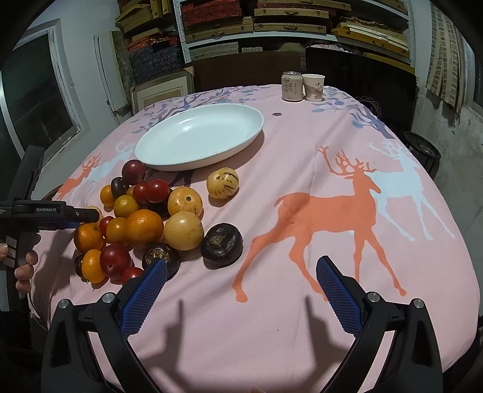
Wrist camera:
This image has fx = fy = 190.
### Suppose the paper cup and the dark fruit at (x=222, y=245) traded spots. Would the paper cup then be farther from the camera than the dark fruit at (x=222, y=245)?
no

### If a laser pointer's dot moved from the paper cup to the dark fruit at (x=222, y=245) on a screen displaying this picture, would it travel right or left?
left

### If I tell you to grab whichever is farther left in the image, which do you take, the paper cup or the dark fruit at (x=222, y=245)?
the dark fruit

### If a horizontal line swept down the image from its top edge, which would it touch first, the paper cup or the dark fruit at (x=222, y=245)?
the paper cup

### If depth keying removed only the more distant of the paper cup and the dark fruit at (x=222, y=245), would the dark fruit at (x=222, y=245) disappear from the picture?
no

